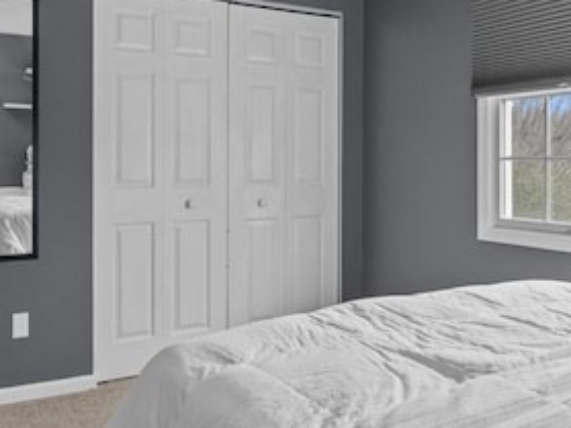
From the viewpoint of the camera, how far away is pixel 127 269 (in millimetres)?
3447

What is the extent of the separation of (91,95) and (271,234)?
52.1 inches

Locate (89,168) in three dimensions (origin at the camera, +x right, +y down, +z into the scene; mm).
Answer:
(-990, -230, 3269)

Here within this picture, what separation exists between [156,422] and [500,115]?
2554 mm

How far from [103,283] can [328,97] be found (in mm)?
1752

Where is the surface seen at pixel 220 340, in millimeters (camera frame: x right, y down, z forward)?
(-147, 278, 1479)

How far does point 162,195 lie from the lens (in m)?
3.51

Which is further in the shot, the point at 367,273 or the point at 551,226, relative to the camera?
the point at 367,273

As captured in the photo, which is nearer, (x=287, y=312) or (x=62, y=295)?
(x=62, y=295)

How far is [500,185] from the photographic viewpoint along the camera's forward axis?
3.32 metres

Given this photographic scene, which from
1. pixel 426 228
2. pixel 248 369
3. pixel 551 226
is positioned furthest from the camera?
pixel 426 228

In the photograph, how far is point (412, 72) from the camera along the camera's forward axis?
374 centimetres

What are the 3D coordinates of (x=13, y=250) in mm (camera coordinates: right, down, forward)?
(-1299, 172, 3109)

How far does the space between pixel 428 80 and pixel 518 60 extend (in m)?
0.64

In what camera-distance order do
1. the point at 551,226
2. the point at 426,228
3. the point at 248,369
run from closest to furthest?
the point at 248,369 → the point at 551,226 → the point at 426,228

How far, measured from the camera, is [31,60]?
122 inches

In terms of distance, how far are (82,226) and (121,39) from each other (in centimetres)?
98

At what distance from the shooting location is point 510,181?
3.30 meters

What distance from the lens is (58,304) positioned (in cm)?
324

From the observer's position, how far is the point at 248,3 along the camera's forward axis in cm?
371

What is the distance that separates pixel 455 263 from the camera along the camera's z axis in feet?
11.5

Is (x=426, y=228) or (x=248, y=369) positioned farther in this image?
(x=426, y=228)

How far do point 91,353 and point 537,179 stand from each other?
235cm
